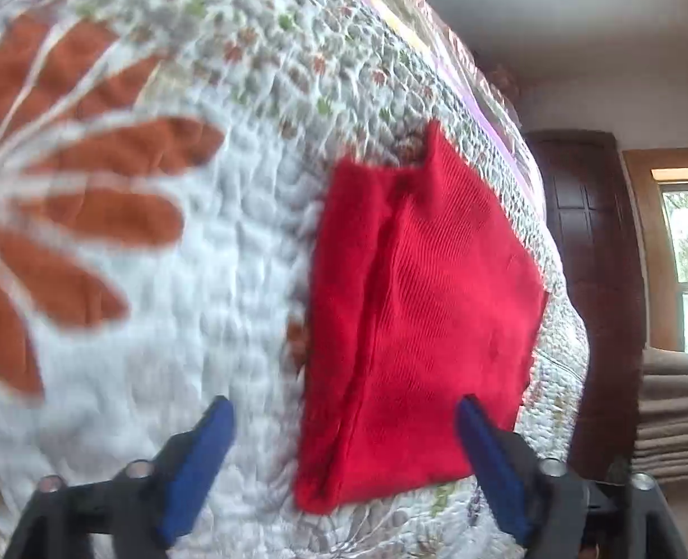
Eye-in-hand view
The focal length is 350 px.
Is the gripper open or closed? The gripper is open.
Straight-line distance, pixel (224, 188) to the dark wooden door at (597, 272)? [centimeters] Leave out the unit. 145.7
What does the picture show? A gripper with two blue-padded fingers is over a red ribbed cloth item lying on a patterned quilted bedspread, with a dark door and a window in the background.
what's the gap in depth from the white quilted bedspread at (211, 272) to pixel (426, 466)
[centimeters] Leave out the unit. 11.7
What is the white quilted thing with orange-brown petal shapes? A patterned bedspread
